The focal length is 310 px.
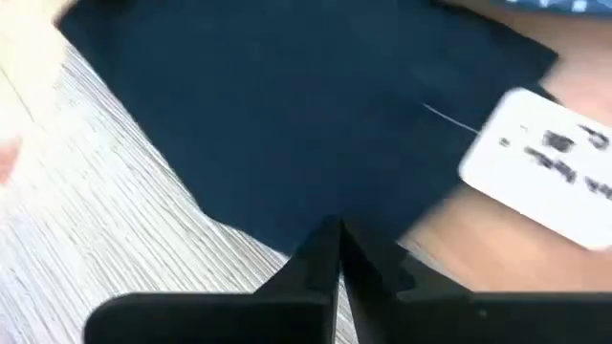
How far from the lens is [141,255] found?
17.5cm

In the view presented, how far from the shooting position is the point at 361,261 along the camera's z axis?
0.253ft

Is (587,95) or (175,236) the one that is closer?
(587,95)

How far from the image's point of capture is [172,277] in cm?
16.7

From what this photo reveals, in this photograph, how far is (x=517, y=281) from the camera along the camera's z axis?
0.353 ft

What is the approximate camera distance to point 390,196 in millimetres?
124

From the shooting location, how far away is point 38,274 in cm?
21.5

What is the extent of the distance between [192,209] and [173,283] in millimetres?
42

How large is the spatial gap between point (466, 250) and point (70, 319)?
23.6 centimetres

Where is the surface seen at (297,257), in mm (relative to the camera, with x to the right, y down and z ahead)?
(-2, 19, 72)

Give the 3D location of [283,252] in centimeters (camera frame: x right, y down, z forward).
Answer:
(-1.1, 3.6, 14.1)

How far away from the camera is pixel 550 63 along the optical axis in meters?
0.107

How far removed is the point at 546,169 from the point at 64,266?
269mm

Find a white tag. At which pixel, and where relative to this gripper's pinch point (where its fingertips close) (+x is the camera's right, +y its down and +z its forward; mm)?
(540, 167), offset (70, -21, -3)

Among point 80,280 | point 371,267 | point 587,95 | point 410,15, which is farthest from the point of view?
point 80,280

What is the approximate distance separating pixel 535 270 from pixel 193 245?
0.149 meters

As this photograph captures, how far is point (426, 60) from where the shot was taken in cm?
12.2

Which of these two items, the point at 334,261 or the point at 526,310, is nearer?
the point at 526,310
